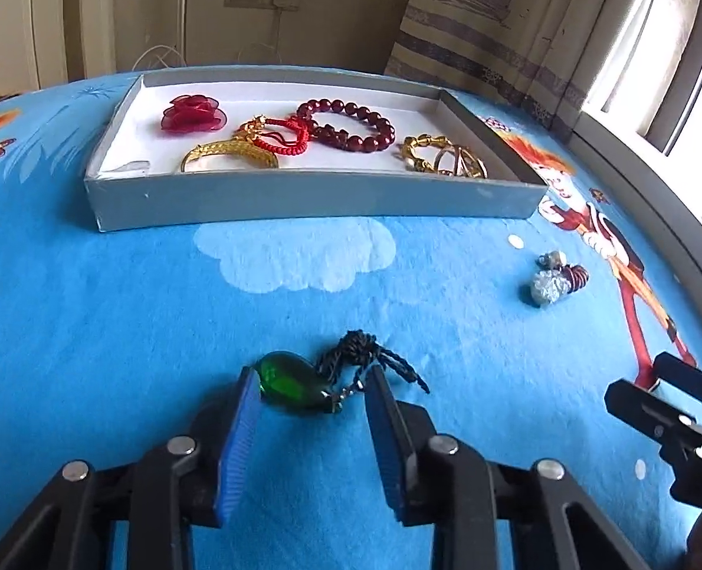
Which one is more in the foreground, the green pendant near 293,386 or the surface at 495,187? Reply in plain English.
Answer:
The green pendant near 293,386 is nearer the lens.
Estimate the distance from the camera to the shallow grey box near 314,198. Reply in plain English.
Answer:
Estimated at 7.1 in.
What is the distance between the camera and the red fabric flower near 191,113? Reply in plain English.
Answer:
Estimated at 8.3 in.
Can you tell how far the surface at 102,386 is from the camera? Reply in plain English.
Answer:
Around 4.3 in.
